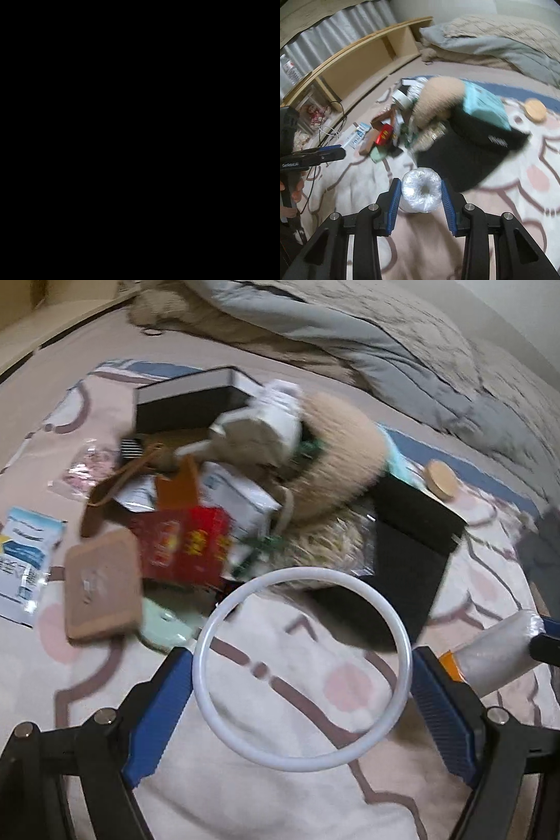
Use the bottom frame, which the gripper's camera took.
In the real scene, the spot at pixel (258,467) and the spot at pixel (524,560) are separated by 49.3 centimeters, point to point.
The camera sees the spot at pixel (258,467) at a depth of 25.1 centimeters.
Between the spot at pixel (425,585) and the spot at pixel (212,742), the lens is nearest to the spot at pixel (212,742).
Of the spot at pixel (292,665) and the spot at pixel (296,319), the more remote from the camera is the spot at pixel (296,319).
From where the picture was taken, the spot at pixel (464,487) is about 46.7 centimeters away.
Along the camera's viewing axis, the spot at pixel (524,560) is 43.8 centimeters out.
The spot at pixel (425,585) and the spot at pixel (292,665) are 15.1 centimeters apart.
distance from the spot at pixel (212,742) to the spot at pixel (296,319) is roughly 68.9 centimeters
